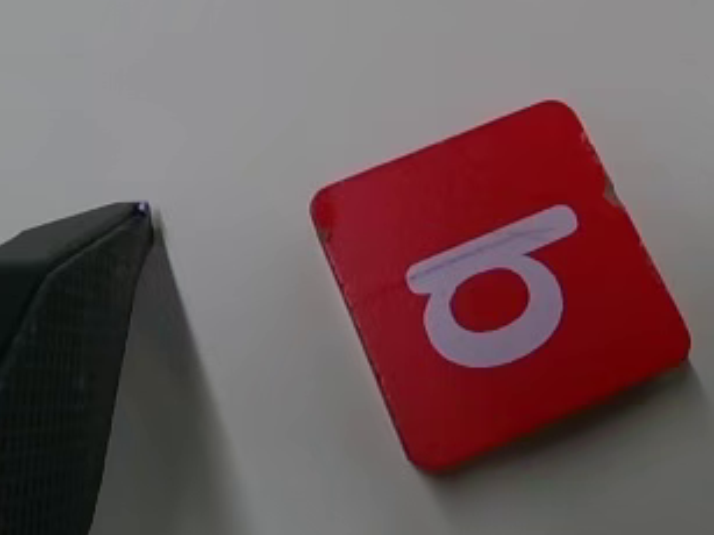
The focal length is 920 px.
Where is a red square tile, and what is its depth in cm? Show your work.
Position in the image: (508, 301)
Edges: (436, 146), (558, 417)
Apparent size = sqrt((558 - 436)^2 + (417 - 146)^2) = 297 px
Actual size ≈ 3.0 cm
Distance = focal length * actual size / apparent size = 920 * 3.0 / 297 = 9.3 cm
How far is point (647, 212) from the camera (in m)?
0.102
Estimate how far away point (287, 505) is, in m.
0.093
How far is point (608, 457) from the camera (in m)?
0.094
